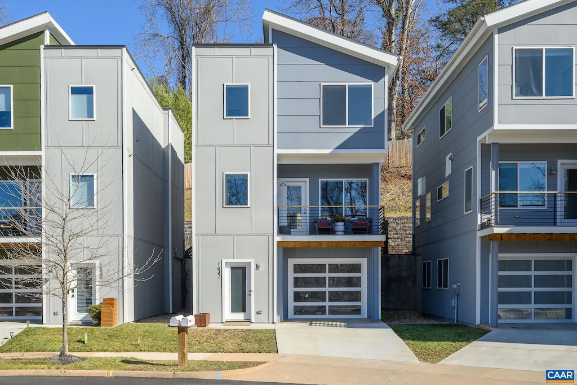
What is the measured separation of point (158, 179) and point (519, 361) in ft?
49.3

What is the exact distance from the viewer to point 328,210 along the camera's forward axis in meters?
20.0

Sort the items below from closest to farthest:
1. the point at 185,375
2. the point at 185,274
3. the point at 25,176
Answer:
the point at 185,375, the point at 25,176, the point at 185,274

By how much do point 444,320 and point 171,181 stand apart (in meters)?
12.2

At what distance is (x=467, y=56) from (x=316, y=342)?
33.6ft

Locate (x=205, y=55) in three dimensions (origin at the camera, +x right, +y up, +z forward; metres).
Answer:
(-2.65, 4.39, 18.94)

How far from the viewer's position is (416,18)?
126 feet

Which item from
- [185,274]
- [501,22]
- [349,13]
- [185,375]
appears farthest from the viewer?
[349,13]

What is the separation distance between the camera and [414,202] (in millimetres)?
26875

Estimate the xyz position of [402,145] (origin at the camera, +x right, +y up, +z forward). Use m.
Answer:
(6.99, 2.88, 36.06)

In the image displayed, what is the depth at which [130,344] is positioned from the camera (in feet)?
49.4

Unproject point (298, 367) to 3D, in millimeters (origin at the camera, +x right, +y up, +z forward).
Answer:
(215, -3811, 12867)

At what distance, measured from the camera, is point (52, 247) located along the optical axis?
1695cm

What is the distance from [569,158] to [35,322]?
1741 cm

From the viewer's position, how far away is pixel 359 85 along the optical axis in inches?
759

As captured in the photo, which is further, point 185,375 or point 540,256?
point 540,256

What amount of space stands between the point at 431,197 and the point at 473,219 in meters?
5.70

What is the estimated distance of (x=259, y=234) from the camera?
733 inches

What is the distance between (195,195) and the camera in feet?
61.1

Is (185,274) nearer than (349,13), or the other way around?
(185,274)

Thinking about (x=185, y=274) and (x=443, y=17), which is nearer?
(x=185, y=274)

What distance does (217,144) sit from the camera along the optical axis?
1881 cm

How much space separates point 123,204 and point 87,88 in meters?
3.87
